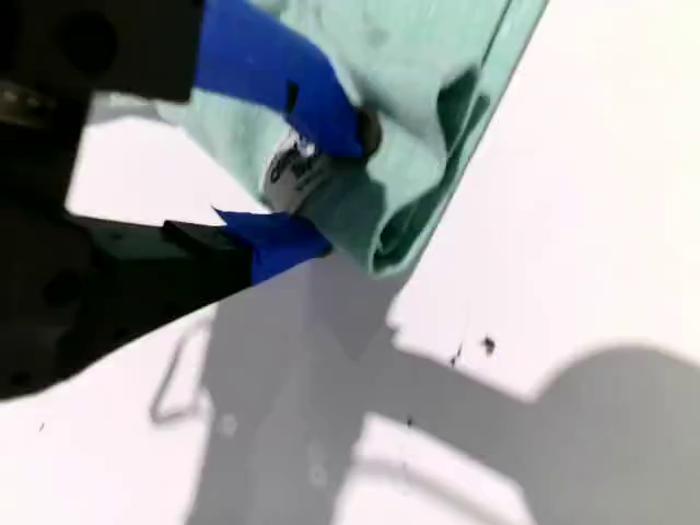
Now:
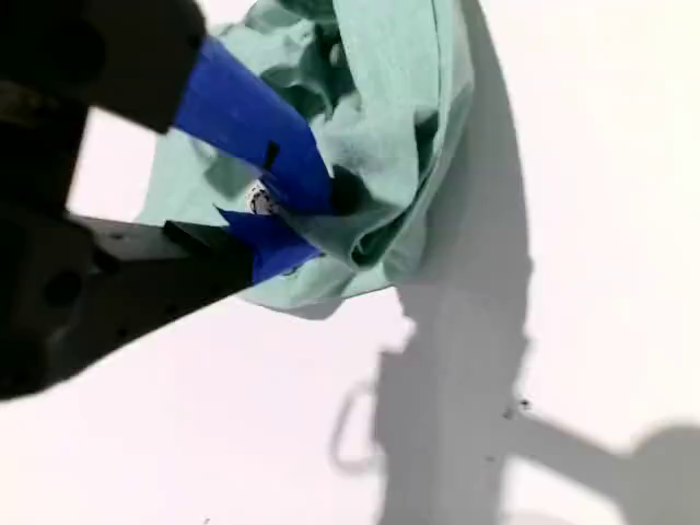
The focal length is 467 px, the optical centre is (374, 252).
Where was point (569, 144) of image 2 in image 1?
out of view
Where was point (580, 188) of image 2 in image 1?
out of view
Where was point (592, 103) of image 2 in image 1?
out of view
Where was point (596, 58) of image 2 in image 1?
out of view
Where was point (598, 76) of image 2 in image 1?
out of view
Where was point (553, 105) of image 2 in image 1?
out of view
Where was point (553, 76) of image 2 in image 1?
out of view
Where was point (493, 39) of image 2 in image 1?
out of view
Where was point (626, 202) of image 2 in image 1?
out of view
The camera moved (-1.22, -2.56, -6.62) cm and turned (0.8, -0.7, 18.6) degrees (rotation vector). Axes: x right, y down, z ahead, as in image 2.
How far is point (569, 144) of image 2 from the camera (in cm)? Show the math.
In image 1: out of view, so can't triangulate
Depth ~ 14.1 cm
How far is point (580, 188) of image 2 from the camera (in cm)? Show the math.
In image 1: out of view, so can't triangulate
Depth ~ 14.1 cm
